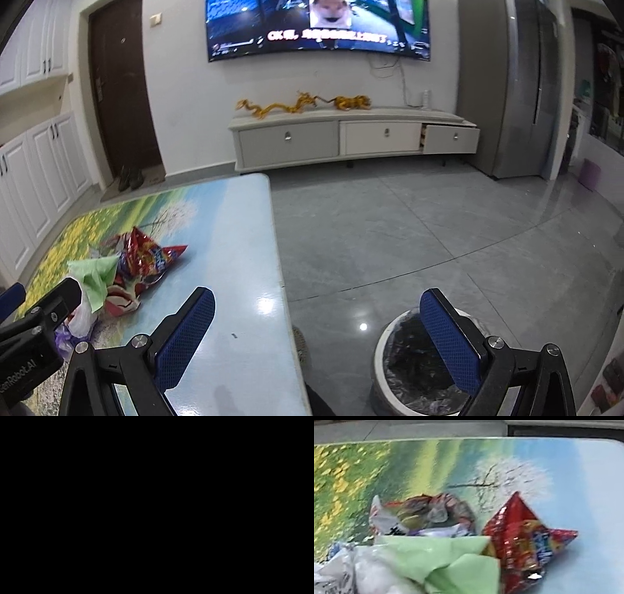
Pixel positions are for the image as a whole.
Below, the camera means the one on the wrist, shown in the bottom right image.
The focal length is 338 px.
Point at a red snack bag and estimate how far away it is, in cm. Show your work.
Position in the image: (526, 548)
Endpoints: (489, 519), (544, 567)
Span in pixels = sqrt((544 - 489)**2 + (567 - 519)**2) = 73 px
True span ~ 6.1 cm
Depth = focal length * true span / span in pixels = 338 * 6.1 / 73 = 28.2 cm
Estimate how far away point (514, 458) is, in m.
0.448
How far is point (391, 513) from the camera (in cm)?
29.9
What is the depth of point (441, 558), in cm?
20.9
